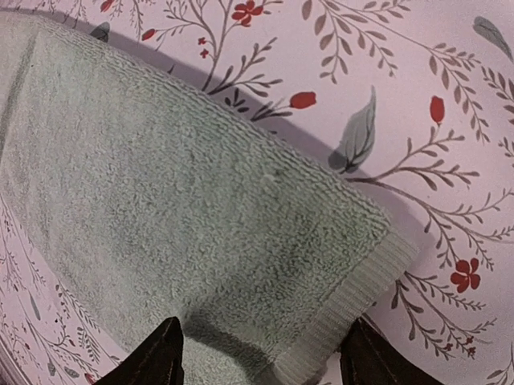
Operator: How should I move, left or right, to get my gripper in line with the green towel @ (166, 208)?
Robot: Left
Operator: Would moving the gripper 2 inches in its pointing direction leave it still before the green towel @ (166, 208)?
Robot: No
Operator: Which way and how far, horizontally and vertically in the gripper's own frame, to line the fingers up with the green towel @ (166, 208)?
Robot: 1.5 inches to the left, then 1.4 inches up
